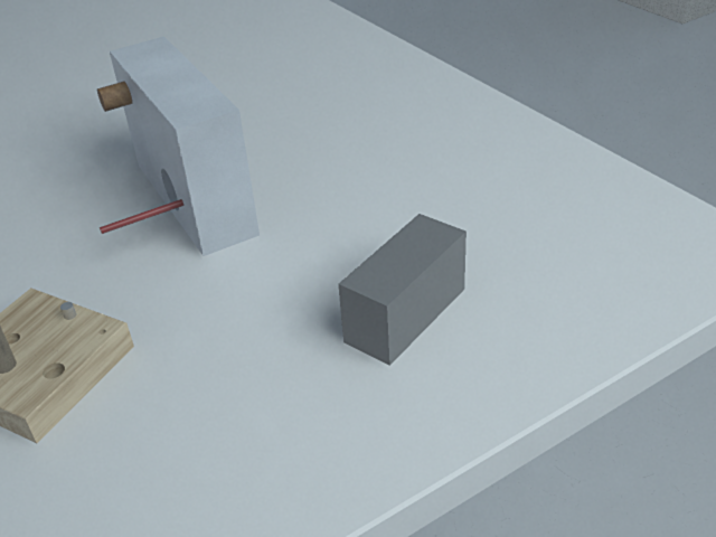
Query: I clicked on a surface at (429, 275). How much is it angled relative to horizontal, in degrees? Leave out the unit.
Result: 89
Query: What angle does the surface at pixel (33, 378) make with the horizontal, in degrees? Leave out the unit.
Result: 0
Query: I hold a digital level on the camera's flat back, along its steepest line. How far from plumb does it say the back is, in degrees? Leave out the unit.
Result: 39
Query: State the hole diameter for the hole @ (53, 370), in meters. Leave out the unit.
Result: 0.013
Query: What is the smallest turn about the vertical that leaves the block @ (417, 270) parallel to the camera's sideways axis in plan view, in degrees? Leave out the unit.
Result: 53
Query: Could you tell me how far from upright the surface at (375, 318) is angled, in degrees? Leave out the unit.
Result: 0
